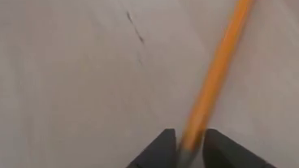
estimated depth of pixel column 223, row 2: 141 millimetres
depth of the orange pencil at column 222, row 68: 124 millimetres
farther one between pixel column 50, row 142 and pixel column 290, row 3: pixel column 290, row 3
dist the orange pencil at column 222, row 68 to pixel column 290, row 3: 58 millimetres
